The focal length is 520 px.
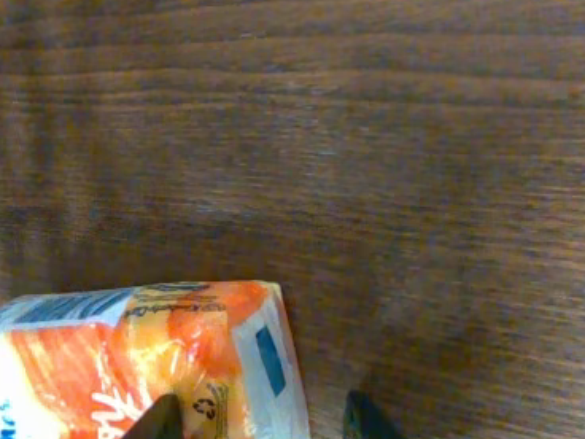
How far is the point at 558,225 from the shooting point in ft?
0.254

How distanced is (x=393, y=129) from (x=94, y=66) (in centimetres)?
7.1

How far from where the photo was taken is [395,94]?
0.086 meters

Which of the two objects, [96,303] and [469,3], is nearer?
[469,3]

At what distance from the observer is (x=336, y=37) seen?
0.293ft

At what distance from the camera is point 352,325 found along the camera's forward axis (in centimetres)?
9.4

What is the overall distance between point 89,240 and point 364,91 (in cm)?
7.6

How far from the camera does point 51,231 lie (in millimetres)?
130

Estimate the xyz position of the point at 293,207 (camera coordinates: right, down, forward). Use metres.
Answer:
(0.000, -0.002, 0.097)

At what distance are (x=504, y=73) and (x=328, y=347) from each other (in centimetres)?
5.5

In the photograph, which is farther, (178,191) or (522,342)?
(178,191)

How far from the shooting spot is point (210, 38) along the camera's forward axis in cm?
10.1

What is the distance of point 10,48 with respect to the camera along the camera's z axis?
5.07 inches

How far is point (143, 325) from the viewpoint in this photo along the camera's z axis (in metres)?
0.088

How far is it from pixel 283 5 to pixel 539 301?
0.214 ft

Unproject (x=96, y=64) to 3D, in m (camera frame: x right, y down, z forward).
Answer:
(-0.044, -0.035, 0.116)

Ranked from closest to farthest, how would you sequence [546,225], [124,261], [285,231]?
[546,225], [285,231], [124,261]

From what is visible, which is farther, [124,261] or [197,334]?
[124,261]

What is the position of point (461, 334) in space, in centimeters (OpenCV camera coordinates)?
(2.8, 1.9, 8.6)

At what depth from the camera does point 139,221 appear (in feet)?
0.380

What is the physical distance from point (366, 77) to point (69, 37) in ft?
0.241

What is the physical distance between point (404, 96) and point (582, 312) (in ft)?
0.140

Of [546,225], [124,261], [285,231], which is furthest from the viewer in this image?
[124,261]
